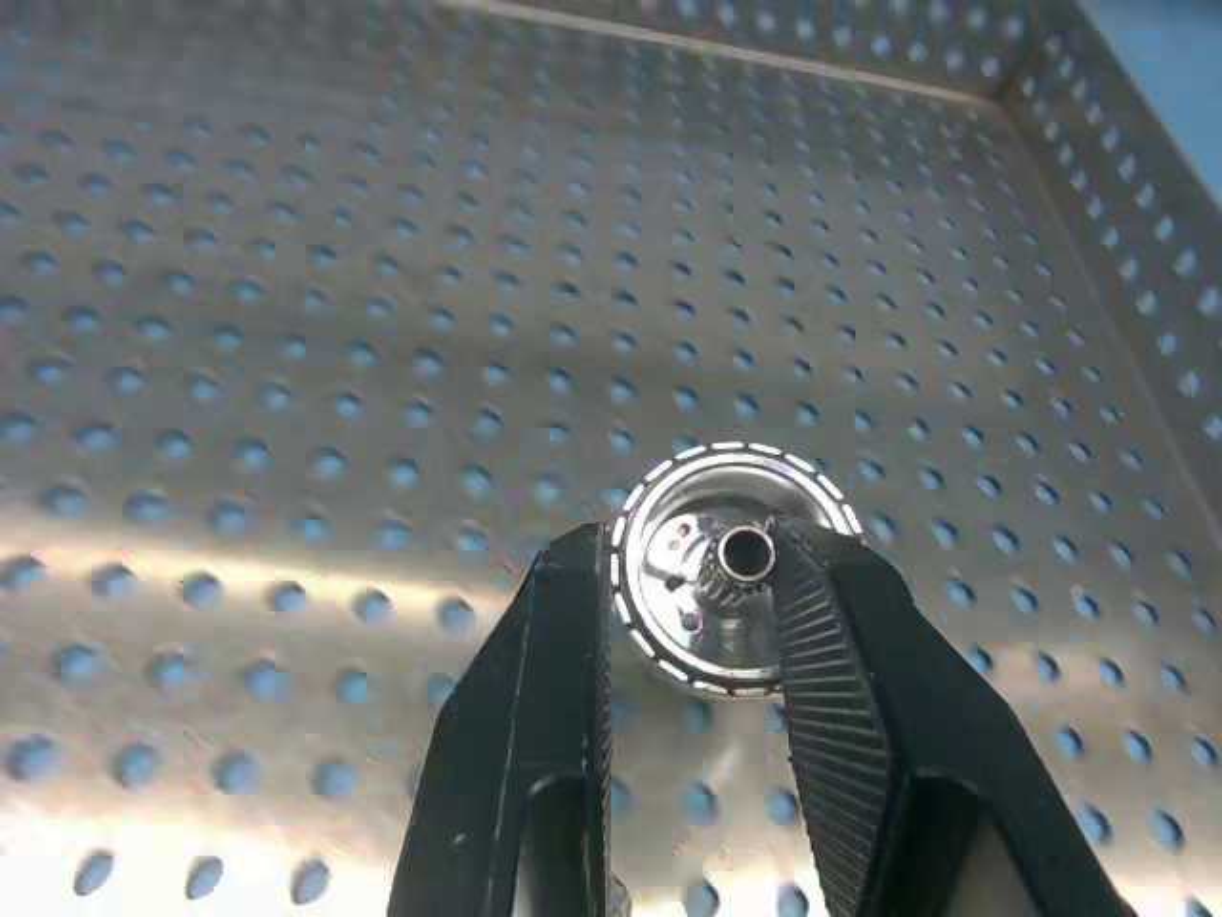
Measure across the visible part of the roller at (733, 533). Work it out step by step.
True size ≈ 4.1 cm
Endpoints: (660, 673), (778, 450)
Size in pixels = sqrt((778 - 660)^2 + (673 - 450)^2) = 252 px
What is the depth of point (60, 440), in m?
0.164
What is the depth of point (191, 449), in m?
0.169
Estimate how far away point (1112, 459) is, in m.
0.219
